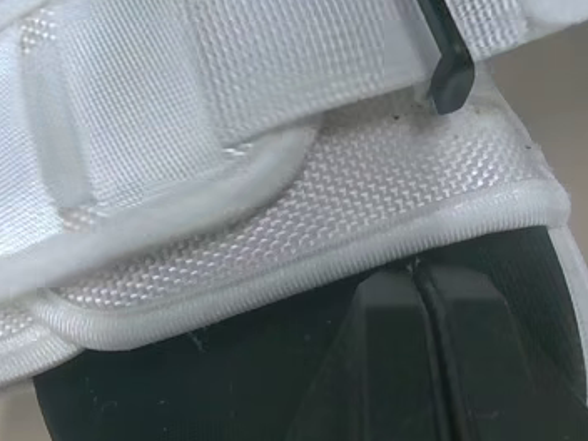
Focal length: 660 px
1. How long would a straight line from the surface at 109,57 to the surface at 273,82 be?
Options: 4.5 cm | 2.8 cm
2.8 cm
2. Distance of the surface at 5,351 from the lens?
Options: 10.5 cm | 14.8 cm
10.5 cm
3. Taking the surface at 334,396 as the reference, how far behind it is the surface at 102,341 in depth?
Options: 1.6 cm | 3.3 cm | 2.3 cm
3.3 cm
